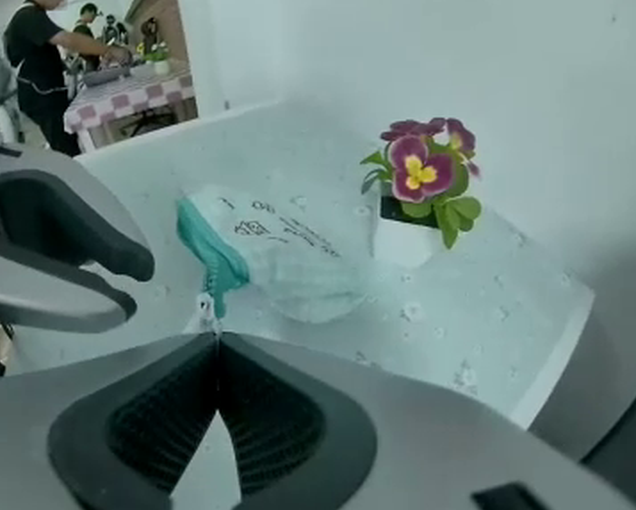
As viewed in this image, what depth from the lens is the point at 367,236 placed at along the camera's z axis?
13.64 inches

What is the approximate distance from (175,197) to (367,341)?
33.1 cm

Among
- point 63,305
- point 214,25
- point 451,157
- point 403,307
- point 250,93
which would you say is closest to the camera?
point 63,305

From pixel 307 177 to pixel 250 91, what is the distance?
49.4 centimetres

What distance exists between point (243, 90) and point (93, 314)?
0.813m

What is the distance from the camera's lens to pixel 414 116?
18.86 inches

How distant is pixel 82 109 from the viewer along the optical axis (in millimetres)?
796

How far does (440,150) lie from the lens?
0.725ft

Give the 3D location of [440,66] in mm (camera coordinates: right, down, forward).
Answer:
(226, -290, 390)

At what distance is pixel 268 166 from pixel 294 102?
35.7 cm

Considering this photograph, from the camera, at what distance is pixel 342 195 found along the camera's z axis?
0.398 m

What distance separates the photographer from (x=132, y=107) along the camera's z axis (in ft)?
3.113

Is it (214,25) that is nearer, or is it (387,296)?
(387,296)

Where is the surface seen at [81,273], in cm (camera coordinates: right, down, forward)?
(-9.0, 1.2, 7.9)

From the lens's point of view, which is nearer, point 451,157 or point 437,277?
point 451,157

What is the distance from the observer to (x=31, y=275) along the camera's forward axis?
0.208ft

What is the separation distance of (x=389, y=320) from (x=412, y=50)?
440 millimetres

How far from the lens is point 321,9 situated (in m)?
0.478

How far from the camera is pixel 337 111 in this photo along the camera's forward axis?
2.038ft

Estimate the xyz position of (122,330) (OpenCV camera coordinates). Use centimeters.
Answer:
(-18.9, 8.7, 22.4)

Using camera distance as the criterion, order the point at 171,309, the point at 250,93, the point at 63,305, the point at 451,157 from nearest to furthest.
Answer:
the point at 63,305, the point at 451,157, the point at 171,309, the point at 250,93

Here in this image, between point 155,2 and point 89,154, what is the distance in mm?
2300

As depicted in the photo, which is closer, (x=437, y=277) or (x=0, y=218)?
(x=0, y=218)
